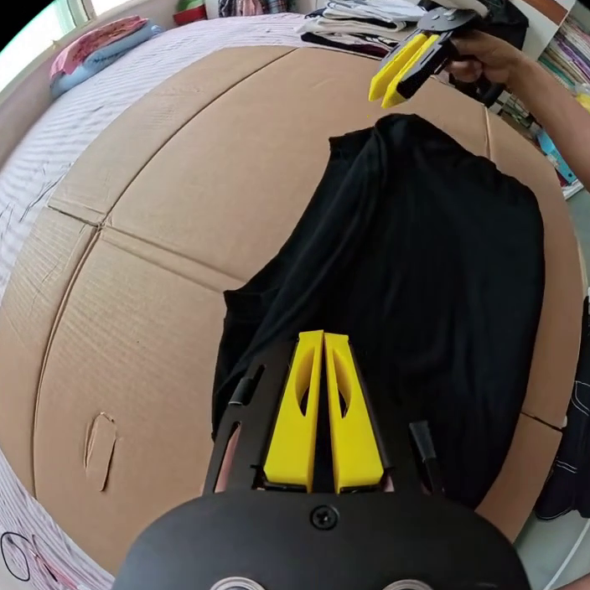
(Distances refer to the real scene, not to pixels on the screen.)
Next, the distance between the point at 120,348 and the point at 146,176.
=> 26.1 cm
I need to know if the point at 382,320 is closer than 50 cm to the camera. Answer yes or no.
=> Yes
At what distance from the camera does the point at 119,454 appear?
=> 19.7 cm
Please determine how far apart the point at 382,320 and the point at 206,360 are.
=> 18.0 cm
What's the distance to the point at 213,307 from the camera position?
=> 24.3 cm
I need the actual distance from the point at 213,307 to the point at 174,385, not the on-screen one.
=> 9.4 cm
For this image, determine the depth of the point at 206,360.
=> 22.7 cm
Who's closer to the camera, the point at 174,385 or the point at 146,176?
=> The point at 174,385
